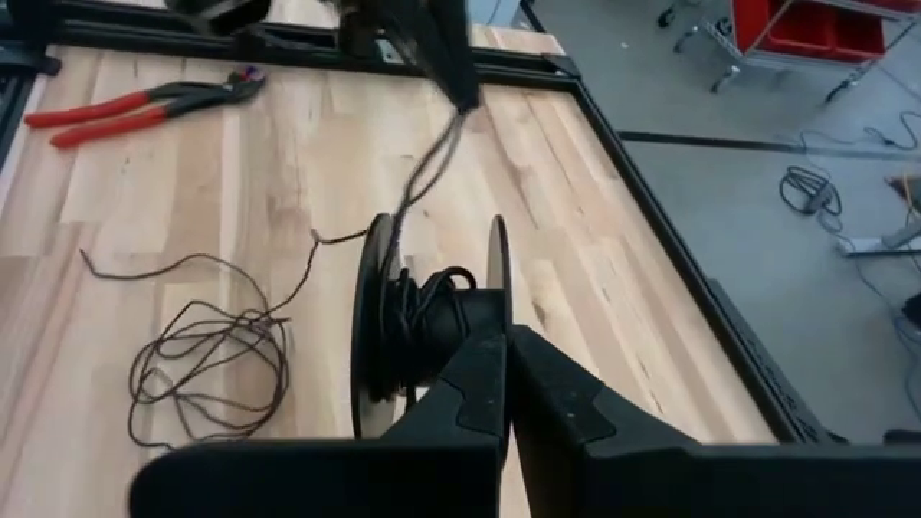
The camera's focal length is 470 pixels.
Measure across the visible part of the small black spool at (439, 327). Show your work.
True size ≈ 3.6 cm
Edge pixels: (353, 326), (509, 328)
Size in pixels = sqrt((509 - 353)^2 + (328 - 326)^2) = 156 px
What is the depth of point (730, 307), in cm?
57.9
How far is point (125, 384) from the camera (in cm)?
35.6
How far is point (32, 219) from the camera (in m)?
0.410
